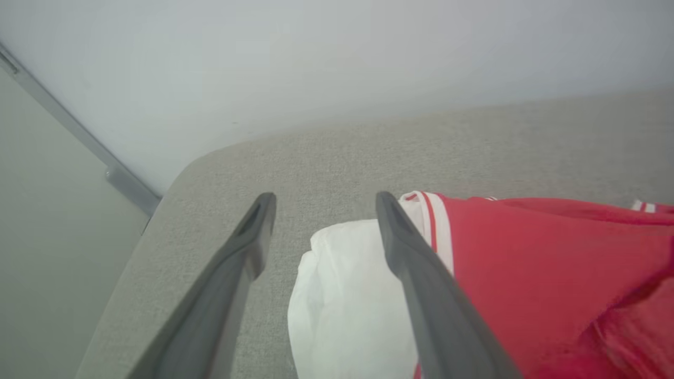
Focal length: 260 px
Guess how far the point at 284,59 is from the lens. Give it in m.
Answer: about 0.441m
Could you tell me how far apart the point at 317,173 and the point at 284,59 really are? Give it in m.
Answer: about 0.256m
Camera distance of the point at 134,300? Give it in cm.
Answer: about 25.2cm
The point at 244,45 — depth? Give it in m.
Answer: about 0.429m
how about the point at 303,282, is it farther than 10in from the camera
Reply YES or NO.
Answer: NO
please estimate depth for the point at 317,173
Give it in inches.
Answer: about 11.7in
